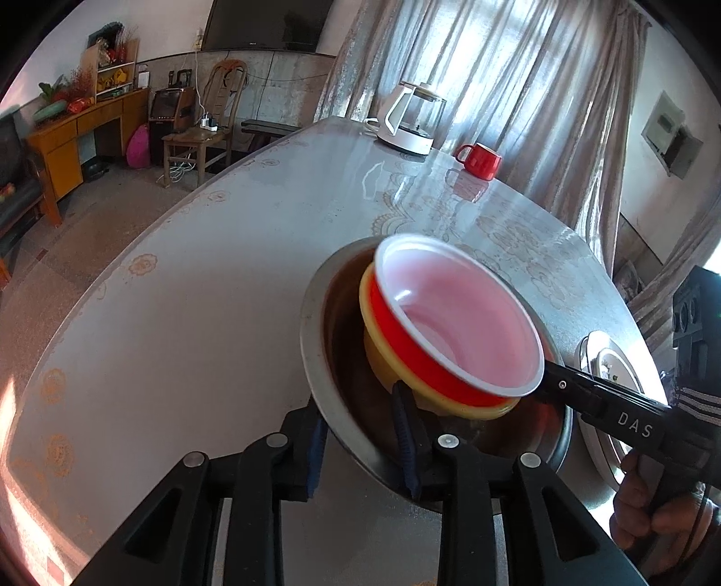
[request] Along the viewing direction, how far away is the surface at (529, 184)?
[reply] The depth is 56.2 in.
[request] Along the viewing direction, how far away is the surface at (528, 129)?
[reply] The depth is 49.4 in.
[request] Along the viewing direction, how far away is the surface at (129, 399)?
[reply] The depth is 4.3 in.
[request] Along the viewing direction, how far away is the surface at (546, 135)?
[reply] The depth is 46.5 in.
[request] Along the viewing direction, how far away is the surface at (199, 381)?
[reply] The depth is 5.3 in.
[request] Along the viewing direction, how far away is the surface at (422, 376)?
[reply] The depth is 4.2 in.
